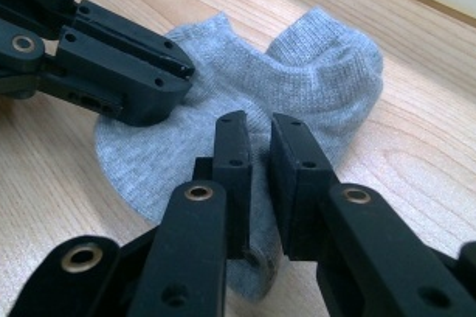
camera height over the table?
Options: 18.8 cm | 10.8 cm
10.8 cm

